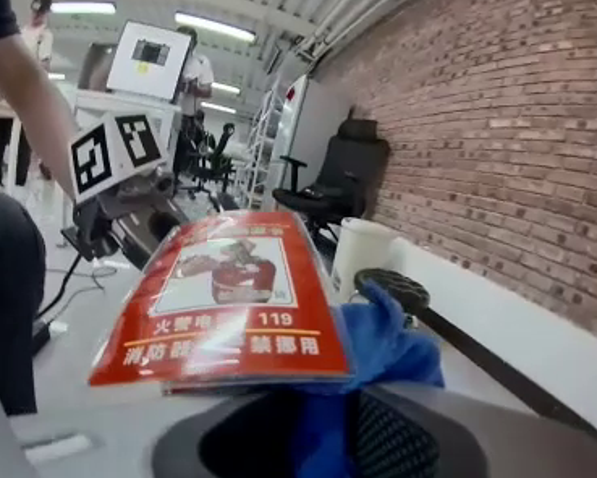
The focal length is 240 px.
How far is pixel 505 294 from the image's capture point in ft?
2.651

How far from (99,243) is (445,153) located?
5.083ft

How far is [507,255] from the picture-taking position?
836 millimetres

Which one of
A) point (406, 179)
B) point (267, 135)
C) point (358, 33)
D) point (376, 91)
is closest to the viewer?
point (406, 179)

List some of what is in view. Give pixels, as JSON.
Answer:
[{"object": "blue cloth", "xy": [381, 341]}]

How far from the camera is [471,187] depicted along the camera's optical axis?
1051mm

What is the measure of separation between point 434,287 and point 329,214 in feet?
2.510

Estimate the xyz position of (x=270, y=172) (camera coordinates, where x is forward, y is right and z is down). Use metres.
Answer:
(2.637, -0.305, -0.721)

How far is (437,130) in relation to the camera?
1.309 m

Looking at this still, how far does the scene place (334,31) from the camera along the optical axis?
2600 millimetres

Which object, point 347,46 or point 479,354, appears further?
point 347,46

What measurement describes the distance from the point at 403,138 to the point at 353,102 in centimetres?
112.7

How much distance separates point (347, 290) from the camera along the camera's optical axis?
133.1cm

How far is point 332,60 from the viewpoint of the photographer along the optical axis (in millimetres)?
3266

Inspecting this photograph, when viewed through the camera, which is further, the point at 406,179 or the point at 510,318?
the point at 406,179

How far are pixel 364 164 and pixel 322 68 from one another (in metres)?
2.889

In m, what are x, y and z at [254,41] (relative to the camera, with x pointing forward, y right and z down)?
(3.246, -0.741, -3.045)

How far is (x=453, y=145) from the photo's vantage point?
46.57 inches
